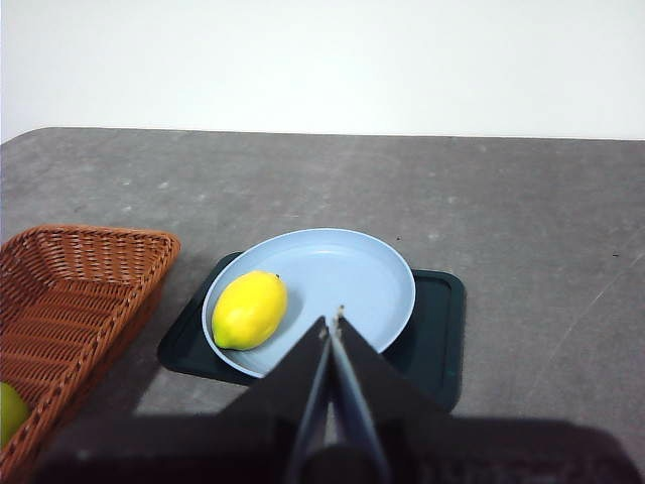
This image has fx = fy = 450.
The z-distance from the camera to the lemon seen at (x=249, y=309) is 38.2 cm.
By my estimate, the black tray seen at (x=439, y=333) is 40.6 cm from the camera.
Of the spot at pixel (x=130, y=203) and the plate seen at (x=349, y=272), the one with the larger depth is the spot at pixel (x=130, y=203).
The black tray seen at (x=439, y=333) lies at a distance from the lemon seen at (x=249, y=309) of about 16.9 cm.
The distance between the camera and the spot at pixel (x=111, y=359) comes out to 39.5 cm.
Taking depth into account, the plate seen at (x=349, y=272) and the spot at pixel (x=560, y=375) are 20.8 cm apart.
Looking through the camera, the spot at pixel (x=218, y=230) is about 57.8 cm away.
